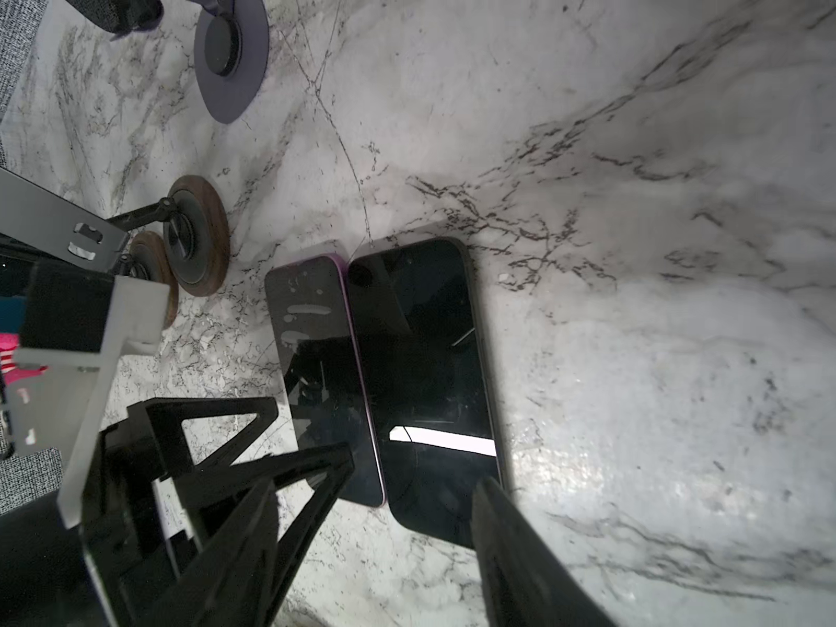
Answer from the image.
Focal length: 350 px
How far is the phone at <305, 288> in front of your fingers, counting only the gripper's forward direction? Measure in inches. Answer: Roughly 5.2 in.
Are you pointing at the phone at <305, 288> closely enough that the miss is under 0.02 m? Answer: No
